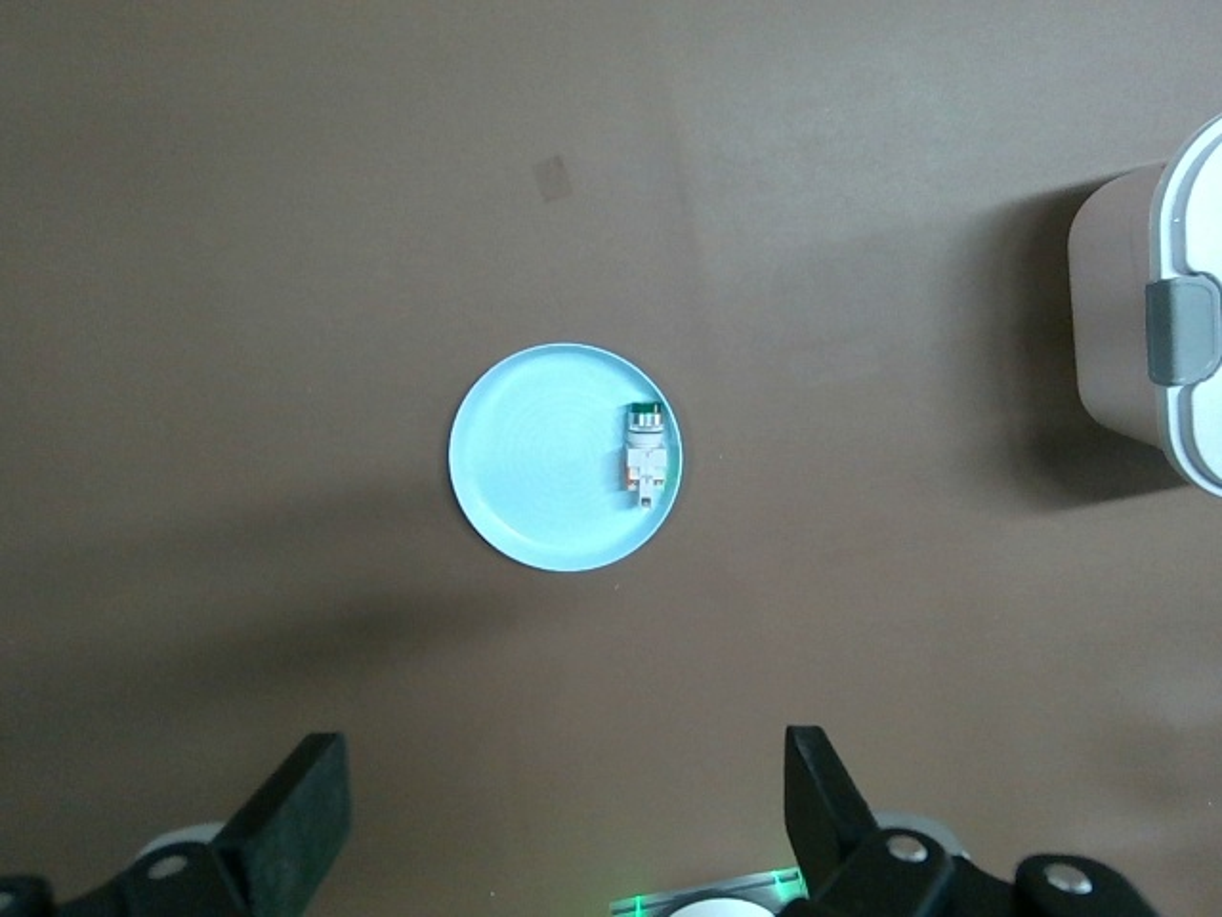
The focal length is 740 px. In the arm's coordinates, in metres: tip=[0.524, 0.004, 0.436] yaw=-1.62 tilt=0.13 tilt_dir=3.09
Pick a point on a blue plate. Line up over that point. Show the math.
Blue plate: pixel (537, 438)
Where the gripper would land: (604, 422)
Gap right in the picture ≈ -0.053 m
Gap up in the picture ≈ -0.012 m
Picture right, in the arm's axes = (cos(yaw), sin(yaw)) = (cos(-1.62), sin(-1.62)) = (-0.049, -0.999)
Picture up, in the arm's axes = (-sin(yaw), cos(yaw)) = (0.999, -0.049)
Move = gap right · picture right + gap up · picture up = -0.053 · (-0.049, -0.999) + (-0.012) · (0.999, -0.049) = (-0.009, 0.054) m
Target = tip + move = (0.524, 0.004) + (-0.009, 0.054) = (0.515, 0.058) m
Distance to move = √((-0.009)² + 0.054²) = 0.055 m
Lined up already (within 0.02 m)? 0.055 ≥ 0.02, so no
